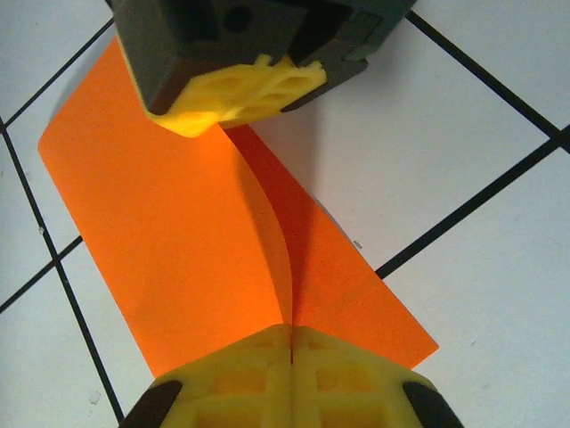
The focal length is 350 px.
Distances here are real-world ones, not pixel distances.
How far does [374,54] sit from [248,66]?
0.294 feet

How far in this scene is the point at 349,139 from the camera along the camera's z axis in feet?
0.463

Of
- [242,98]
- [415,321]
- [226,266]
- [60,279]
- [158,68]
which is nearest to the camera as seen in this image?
[158,68]

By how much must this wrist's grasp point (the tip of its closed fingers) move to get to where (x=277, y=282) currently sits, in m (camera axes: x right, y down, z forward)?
(-0.004, -0.008, 0.046)

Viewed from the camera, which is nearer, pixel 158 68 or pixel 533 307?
pixel 158 68

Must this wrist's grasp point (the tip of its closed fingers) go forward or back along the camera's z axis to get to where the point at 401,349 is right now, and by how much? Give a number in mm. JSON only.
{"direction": "forward", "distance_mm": 27}

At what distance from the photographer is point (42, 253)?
18.2 centimetres

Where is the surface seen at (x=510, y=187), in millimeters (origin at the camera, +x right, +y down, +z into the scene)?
(78, -10, 119)

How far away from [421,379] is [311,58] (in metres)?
0.072

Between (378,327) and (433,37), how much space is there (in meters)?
0.114

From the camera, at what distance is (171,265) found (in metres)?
0.154

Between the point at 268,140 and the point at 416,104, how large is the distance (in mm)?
61

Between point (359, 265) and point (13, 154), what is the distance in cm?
20.8

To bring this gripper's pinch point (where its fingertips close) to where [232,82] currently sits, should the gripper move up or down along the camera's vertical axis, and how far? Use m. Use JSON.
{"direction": "up", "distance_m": 0.066}

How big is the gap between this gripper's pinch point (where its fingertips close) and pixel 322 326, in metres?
0.039

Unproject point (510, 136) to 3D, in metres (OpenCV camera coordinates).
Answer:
(0.080, -0.028, 0.123)

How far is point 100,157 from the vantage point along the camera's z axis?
0.584 feet

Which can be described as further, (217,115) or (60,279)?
(60,279)

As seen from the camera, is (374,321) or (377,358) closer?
(377,358)

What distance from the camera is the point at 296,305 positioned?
13.5 cm

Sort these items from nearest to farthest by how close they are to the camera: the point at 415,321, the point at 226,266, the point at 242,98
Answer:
the point at 242,98
the point at 415,321
the point at 226,266

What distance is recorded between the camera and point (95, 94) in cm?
18.6

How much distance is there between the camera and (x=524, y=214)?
117 millimetres

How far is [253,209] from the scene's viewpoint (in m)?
0.148

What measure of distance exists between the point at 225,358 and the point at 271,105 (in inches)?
3.02

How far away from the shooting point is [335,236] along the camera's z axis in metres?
0.135

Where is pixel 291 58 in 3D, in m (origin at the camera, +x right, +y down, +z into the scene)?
(0.002, -0.038, 0.084)
